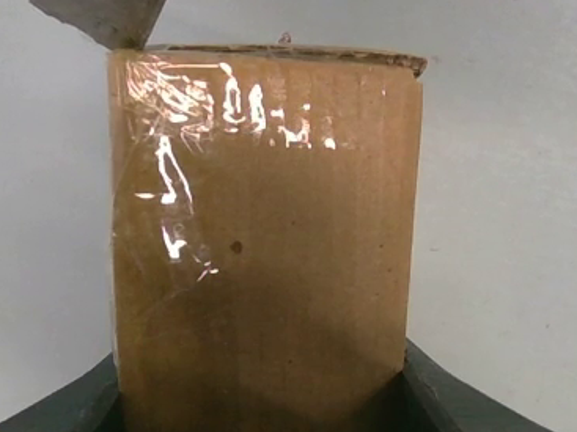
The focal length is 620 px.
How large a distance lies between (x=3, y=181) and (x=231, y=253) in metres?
0.16

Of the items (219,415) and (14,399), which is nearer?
(219,415)

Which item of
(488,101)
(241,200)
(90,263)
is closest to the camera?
(241,200)

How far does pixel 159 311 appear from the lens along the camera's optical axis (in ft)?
0.31

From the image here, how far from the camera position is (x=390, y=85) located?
96 millimetres

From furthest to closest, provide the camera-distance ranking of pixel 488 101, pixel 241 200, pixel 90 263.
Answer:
pixel 90 263
pixel 488 101
pixel 241 200

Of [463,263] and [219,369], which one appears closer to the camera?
[219,369]

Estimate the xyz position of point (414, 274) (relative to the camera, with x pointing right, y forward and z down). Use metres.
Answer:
(0.039, 0.189, 0.018)

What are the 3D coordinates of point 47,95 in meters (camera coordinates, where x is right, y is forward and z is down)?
(-0.083, 0.212, -0.041)

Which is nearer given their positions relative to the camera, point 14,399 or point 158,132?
point 158,132

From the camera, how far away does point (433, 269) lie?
188mm

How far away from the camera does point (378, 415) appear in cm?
10.0

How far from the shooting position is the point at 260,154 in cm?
9.2

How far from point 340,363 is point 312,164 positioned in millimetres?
32

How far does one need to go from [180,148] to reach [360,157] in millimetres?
27

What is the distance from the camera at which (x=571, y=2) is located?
17.2cm

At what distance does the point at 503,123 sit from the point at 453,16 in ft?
0.11

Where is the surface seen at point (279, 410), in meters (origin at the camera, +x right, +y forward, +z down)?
(-0.002, 0.095, 0.031)

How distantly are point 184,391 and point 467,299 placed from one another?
0.379ft

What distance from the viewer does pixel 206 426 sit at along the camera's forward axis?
95 millimetres

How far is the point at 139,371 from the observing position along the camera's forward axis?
95 millimetres

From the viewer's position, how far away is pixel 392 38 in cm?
18.3

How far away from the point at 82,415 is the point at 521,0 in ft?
0.51
